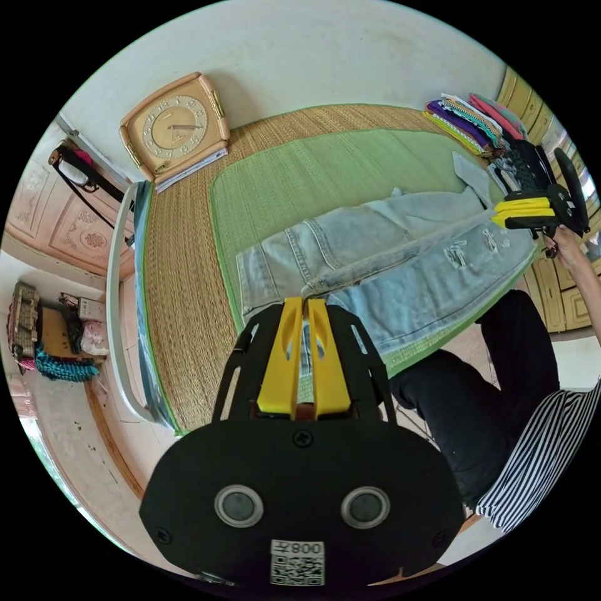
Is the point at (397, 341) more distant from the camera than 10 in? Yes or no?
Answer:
yes
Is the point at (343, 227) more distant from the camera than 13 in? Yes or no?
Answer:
yes
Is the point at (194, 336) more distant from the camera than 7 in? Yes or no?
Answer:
yes
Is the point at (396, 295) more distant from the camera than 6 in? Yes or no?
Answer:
yes
